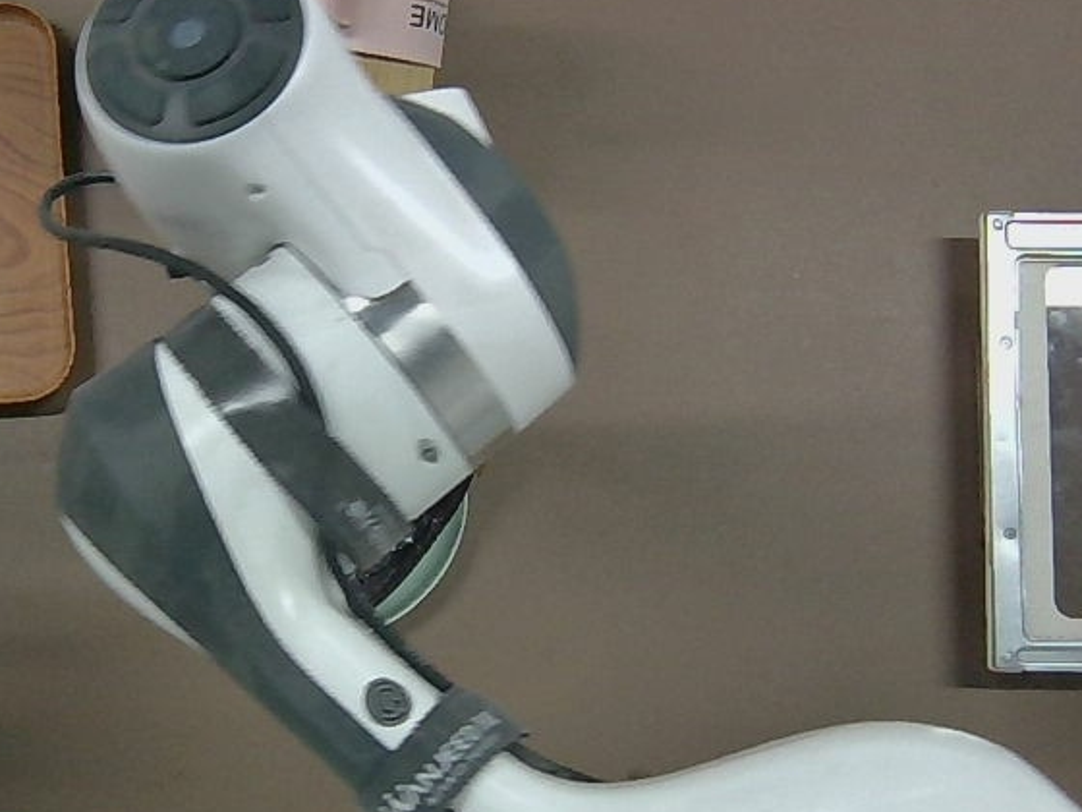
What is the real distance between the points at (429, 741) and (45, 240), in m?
0.578
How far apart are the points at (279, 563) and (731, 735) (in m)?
0.540
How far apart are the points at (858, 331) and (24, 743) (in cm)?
60.4
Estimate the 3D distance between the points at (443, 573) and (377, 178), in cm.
48.5
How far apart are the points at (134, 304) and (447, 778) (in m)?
0.560
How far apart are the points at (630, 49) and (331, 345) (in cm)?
58.6
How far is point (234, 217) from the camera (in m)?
0.403
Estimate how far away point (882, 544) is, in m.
0.849
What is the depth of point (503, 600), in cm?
84.6
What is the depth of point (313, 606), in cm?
38.1
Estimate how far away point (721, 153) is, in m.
0.876
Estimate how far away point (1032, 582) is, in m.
0.814
